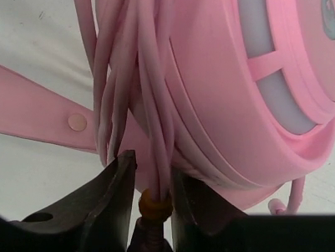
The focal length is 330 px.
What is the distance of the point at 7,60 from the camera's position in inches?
11.05

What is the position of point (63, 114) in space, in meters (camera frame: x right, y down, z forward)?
(-0.062, -0.007, 0.195)

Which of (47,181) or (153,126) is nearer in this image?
(153,126)

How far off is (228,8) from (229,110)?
31mm

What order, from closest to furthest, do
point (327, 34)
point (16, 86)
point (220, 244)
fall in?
point (220, 244)
point (327, 34)
point (16, 86)

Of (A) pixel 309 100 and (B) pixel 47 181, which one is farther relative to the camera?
(B) pixel 47 181

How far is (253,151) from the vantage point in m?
0.109

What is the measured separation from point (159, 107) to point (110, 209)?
0.036 metres

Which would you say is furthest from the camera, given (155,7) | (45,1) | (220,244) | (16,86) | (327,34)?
(45,1)

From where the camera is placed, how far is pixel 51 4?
0.265 meters

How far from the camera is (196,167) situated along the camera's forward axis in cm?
12.0

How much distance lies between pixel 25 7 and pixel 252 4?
0.759 feet

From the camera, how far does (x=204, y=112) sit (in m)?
0.107

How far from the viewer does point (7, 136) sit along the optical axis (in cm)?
29.9

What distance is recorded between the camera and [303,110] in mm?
108

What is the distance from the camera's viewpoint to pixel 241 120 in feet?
0.341

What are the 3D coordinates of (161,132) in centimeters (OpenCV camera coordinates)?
(-0.2, 0.2, 11.3)

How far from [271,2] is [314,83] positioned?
0.100ft

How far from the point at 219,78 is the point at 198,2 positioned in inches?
0.91

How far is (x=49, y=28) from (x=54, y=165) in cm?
12.1

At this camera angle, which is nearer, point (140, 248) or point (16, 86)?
point (140, 248)

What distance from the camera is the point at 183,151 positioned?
0.117m

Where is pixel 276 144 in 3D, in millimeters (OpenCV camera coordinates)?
(35, 6, 107)
